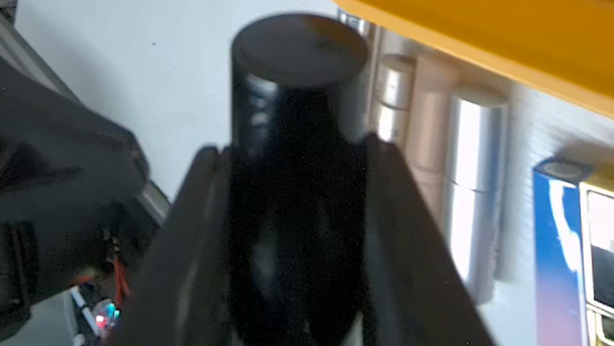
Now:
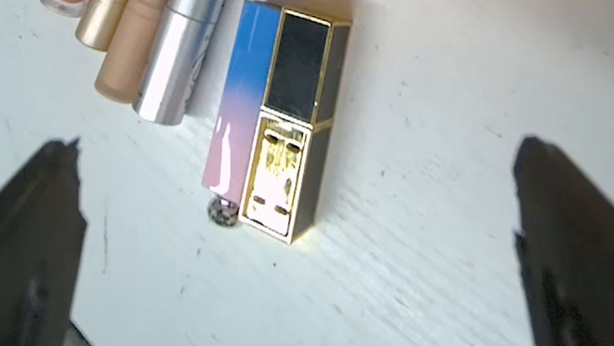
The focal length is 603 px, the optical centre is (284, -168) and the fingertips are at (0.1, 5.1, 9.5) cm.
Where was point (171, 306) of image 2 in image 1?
out of view
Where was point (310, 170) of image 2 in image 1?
out of view
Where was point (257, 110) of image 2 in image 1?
[584, 303]
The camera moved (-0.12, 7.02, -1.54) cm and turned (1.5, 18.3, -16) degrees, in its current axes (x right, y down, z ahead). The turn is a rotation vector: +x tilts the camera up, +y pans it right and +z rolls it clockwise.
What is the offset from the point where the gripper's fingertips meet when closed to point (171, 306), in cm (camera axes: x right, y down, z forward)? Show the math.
Match in image 1: out of view, so can't triangulate
Estimated depth ≈ 25.0 cm
Right of the camera ≈ -4.7 cm
Down from the camera ≈ 18.3 cm
From the fingertips = (right, down, depth) − fingertips = (-4.7, 18.3, 25.0) − (0.1, 5.1, 9.5) = (-4.8, 13.2, 15.5) cm
Between the fingers? no
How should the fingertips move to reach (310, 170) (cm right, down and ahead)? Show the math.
Match in image 1: out of view, so can't triangulate
Estimated depth ≈ 22.4 cm
Right of the camera ≈ 0.9 cm
Down from the camera ≈ 11.7 cm
From the fingertips = (right, down, depth) − fingertips = (0.9, 11.7, 22.4) − (0.1, 5.1, 9.5) = (0.8, 6.6, 12.9) cm
Between the fingers? no
